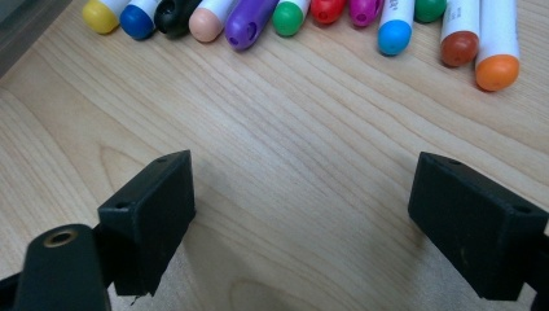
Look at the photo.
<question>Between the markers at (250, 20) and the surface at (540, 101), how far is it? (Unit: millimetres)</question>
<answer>135 mm.</answer>
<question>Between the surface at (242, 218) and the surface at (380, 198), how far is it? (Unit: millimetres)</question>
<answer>51 mm.</answer>
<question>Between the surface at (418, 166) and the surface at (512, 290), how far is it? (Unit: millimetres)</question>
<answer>36 mm.</answer>
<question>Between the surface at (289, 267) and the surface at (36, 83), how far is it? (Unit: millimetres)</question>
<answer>142 mm.</answer>
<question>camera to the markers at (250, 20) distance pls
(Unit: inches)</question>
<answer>5.1 in.</answer>
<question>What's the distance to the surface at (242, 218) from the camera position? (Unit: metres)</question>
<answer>0.101 m.</answer>
